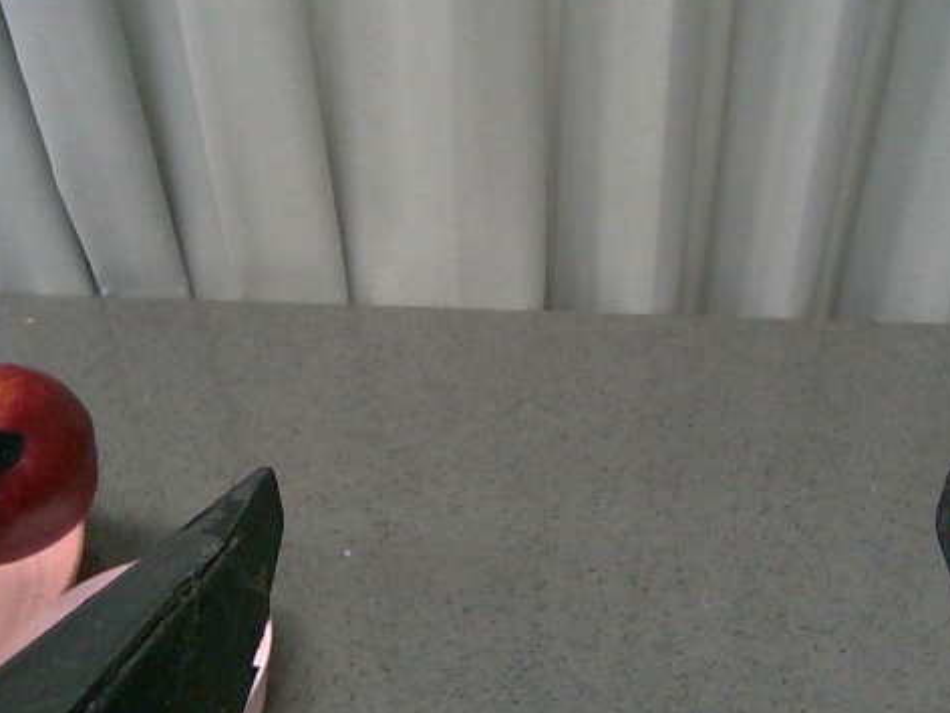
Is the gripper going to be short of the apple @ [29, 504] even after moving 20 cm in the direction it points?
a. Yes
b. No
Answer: b
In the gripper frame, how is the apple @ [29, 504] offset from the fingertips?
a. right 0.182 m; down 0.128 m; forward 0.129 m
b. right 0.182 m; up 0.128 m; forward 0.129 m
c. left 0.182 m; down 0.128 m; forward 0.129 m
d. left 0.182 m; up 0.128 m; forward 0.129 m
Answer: c
